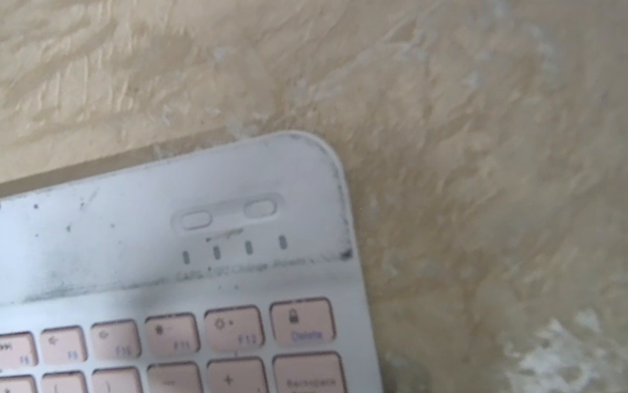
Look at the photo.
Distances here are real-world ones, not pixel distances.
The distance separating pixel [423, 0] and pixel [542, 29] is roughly 2.4 centimetres.
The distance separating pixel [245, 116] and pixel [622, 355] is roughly 9.1 centimetres.
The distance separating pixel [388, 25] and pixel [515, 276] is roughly 5.7 centimetres.
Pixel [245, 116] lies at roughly 10.2 centimetres from the camera.
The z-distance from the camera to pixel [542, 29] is 9.7 centimetres.
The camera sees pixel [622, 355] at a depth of 9.9 centimetres.
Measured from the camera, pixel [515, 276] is 10.0 centimetres away.
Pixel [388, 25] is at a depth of 9.9 centimetres.
